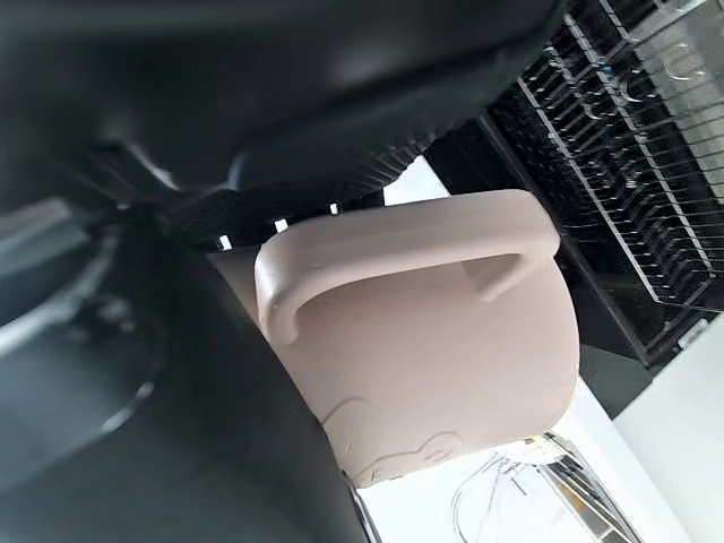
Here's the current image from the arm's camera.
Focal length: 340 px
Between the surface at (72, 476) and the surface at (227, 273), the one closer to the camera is the surface at (72, 476).
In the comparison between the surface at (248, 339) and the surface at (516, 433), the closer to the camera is the surface at (248, 339).
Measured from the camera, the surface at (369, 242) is 0.070 meters away.
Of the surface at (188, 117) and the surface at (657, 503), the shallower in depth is the surface at (188, 117).
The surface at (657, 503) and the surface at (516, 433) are 0.490 meters apart.
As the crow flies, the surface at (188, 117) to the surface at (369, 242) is 0.038 meters.
